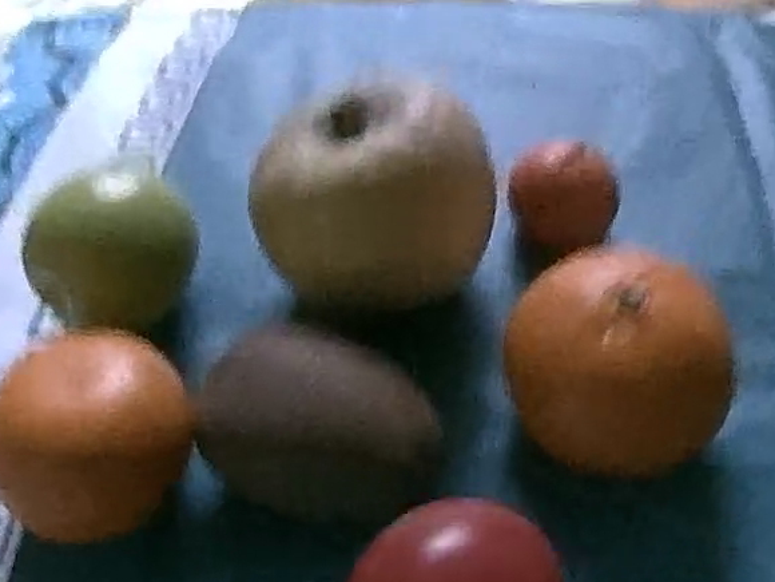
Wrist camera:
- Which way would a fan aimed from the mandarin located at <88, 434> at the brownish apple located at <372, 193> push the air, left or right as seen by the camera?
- Right
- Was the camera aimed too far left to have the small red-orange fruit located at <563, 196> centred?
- Yes
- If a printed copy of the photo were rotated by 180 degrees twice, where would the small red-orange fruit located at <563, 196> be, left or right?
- Right
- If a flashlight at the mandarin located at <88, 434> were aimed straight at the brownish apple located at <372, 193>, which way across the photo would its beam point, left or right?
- Right
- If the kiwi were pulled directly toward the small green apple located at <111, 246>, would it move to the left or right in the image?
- Left
